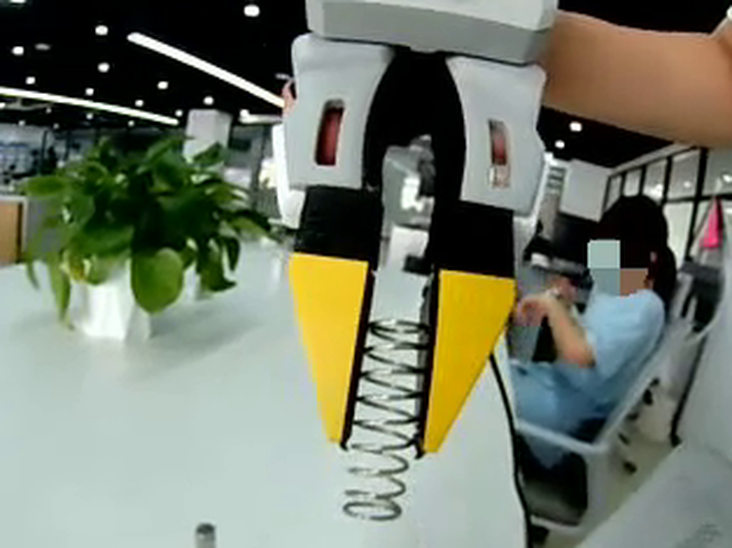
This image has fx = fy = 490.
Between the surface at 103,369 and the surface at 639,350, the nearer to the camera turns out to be the surface at 103,369.
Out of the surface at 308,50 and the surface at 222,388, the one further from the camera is the surface at 222,388.
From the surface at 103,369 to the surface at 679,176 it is 5.361 m.
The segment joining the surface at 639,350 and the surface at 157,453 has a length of 1.082 m.
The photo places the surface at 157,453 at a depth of 0.386 m.
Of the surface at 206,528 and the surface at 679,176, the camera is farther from the surface at 679,176.
